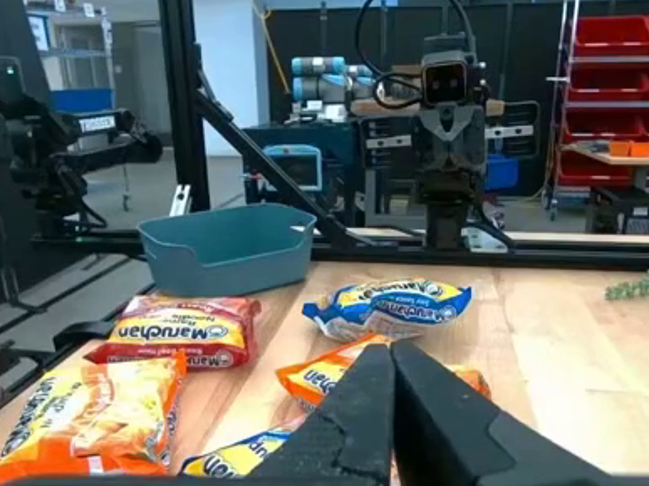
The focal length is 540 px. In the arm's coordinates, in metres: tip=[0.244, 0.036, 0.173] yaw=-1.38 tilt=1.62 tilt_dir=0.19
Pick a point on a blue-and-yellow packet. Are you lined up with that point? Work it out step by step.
Blue-and-yellow packet: pixel (391, 309)
Going straight down, the gripper lands: below the picture
Error right in the picture ≈ 0.037 m
Error up in the picture ≈ 0.351 m
Picture right, in the arm's axes = (cos(yaw), sin(yaw)) = (cos(-1.38), sin(-1.38)) = (0.190, -0.982)
Picture up, in the arm's axes = (-sin(yaw), cos(yaw)) = (0.982, 0.190)
Move = error right · picture right + error up · picture up = 0.037 · (0.190, -0.982) + 0.351 · (0.982, 0.190) = (0.352, 0.030) m
Goal = tip + move = (0.244, 0.036) + (0.352, 0.030) = (0.596, 0.066) m
Distance to move = √(0.352² + 0.030²) = 0.353 m
Lined up (within 0.02 m)? 0.353 ≥ 0.02, so no
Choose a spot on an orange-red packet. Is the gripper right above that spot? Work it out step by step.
Orange-red packet: pixel (202, 325)
Going straight down, the gripper lands: below the picture
Error right in the picture ≈ -0.133 m
Error up in the picture ≈ 0.351 m
Picture right, in the arm's axes = (cos(yaw), sin(yaw)) = (cos(-1.38), sin(-1.38)) = (0.190, -0.982)
Picture up, in the arm's axes = (-sin(yaw), cos(yaw)) = (0.982, 0.190)
Move = error right · picture right + error up · picture up = -0.133 · (0.190, -0.982) + 0.351 · (0.982, 0.190) = (0.319, 0.197) m
Goal = tip + move = (0.244, 0.036) + (0.319, 0.197) = (0.563, 0.233) m
Distance to move = √(0.319² + 0.197²) = 0.375 m
Lined up (within 0.02 m)? 0.375 ≥ 0.02, so no
